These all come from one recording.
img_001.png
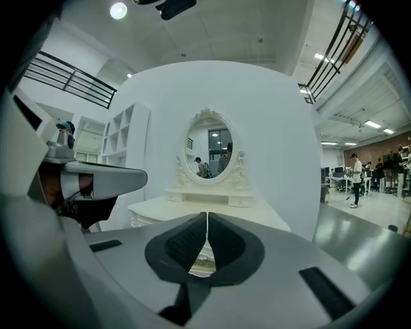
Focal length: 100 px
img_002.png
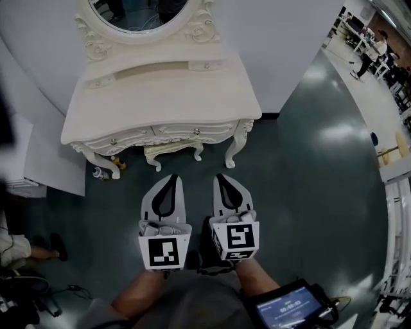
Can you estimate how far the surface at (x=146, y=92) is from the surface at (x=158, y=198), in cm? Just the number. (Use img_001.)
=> 162.6
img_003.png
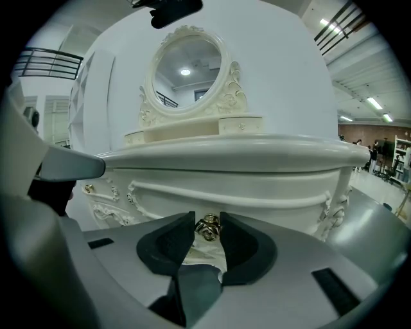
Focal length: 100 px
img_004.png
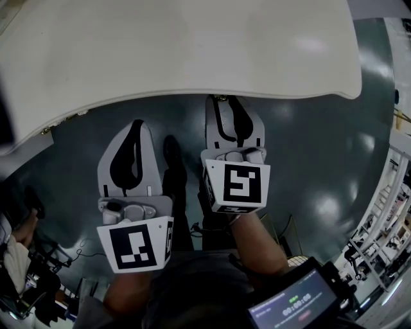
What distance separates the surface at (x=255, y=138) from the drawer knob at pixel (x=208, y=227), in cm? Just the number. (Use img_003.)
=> 10.0
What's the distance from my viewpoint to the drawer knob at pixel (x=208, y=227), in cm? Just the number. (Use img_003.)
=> 9.5
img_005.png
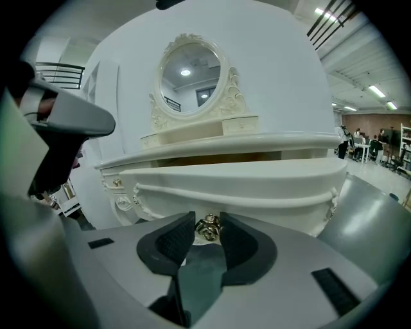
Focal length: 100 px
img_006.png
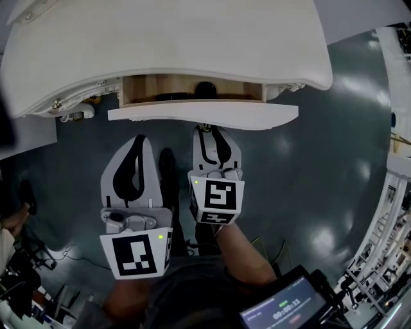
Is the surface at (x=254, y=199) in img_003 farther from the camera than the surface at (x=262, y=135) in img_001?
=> no
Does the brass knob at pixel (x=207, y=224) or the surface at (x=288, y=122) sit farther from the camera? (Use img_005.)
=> surface at (x=288, y=122)
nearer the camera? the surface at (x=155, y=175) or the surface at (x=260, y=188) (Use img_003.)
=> surface at (x=260, y=188)
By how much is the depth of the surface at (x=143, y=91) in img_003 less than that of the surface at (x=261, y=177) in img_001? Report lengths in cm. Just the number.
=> 24.1
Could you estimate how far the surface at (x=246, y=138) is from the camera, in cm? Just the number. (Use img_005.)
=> 14.2
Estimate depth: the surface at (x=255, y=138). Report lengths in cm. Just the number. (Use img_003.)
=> 7.2
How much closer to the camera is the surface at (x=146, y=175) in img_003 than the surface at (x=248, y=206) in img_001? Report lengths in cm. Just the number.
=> 48.0
